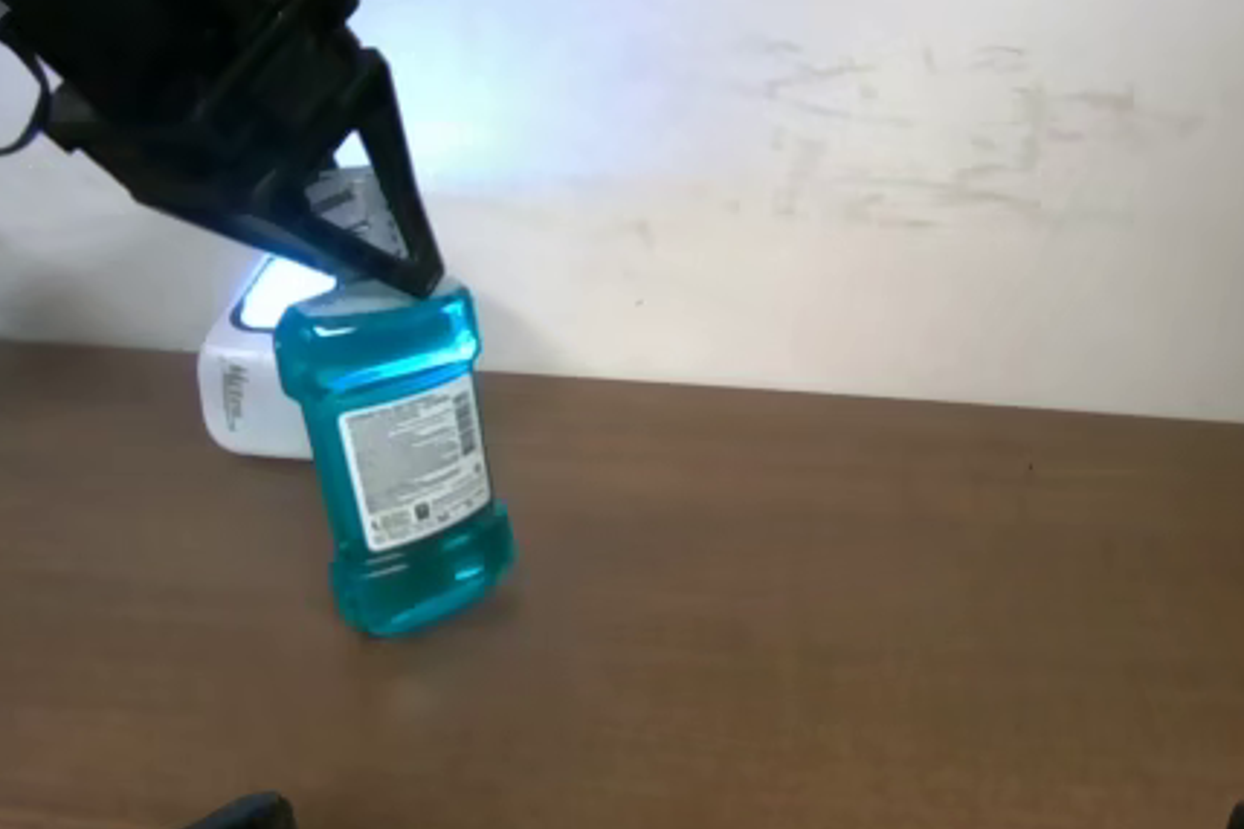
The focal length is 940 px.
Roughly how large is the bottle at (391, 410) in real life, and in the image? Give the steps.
True size ≈ 13.1 cm
Edge pixels: (362, 283), (440, 619)
Apparent size = √((440 - 362)² + (619 - 283)²) = 345 px
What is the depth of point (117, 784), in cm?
30.9
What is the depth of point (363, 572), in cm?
35.0
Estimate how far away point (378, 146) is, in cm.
29.9
